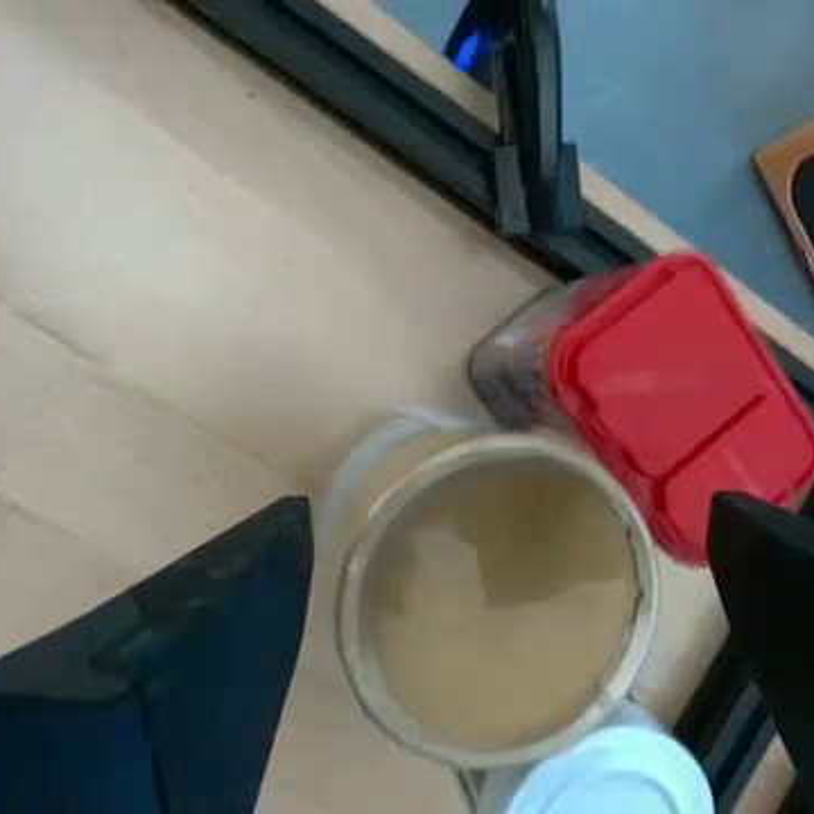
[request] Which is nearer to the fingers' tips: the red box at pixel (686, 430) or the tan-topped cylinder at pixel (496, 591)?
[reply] the tan-topped cylinder
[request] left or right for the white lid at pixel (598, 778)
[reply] right
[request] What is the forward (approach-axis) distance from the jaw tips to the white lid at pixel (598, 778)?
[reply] 0.008 meters
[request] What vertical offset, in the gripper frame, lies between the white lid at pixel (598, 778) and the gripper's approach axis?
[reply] 0.057 meters down
